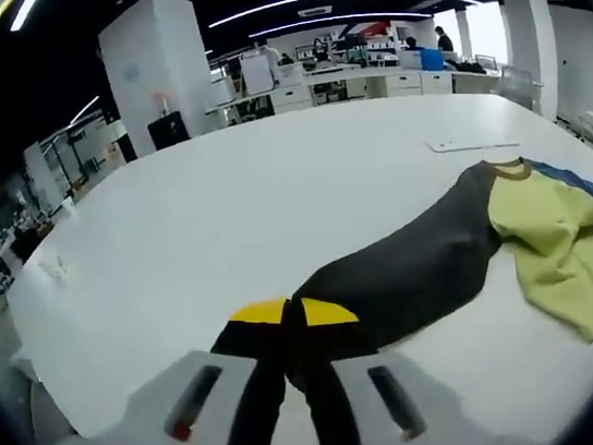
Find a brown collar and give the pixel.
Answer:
(509, 169)

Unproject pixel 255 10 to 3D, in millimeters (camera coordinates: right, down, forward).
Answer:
(-767, -4055, 2971)

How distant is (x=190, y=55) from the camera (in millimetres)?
1928

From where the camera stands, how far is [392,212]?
30.3 cm

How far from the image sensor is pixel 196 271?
0.30 m

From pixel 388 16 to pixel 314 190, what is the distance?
709.0 centimetres

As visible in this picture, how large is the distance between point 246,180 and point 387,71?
236.7cm

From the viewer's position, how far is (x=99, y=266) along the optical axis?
1.186 ft

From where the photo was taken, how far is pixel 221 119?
2482mm

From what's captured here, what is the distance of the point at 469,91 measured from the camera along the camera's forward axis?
7.176 feet

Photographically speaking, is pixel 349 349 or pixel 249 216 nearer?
pixel 349 349

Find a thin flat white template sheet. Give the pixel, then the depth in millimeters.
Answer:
(471,145), 387 millimeters

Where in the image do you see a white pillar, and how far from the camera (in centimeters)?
[160, 65], 161.5 centimeters

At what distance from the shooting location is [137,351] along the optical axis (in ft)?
0.67

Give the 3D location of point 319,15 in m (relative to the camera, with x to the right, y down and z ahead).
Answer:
(0.672, -5.363, 4.198)

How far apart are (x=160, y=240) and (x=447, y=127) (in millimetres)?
734

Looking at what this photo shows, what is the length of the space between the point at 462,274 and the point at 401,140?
0.39 m

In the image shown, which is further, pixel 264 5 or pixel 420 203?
pixel 264 5

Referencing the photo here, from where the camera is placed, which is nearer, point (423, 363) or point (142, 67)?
point (423, 363)

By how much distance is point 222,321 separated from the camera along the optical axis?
0.23 metres

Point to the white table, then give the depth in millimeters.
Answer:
[215,207], 428 millimeters
